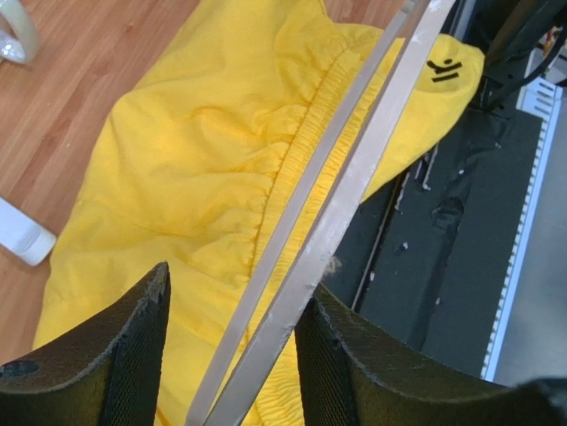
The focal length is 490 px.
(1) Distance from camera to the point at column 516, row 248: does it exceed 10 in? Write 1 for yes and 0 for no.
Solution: 1
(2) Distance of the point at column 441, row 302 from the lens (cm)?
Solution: Around 44 cm.
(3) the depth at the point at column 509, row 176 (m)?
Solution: About 0.50 m.
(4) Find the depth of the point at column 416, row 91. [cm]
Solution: It's roughly 44 cm from the lens.
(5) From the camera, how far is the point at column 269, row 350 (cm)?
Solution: Close to 12 cm.
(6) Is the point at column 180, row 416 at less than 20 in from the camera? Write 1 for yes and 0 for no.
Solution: 1
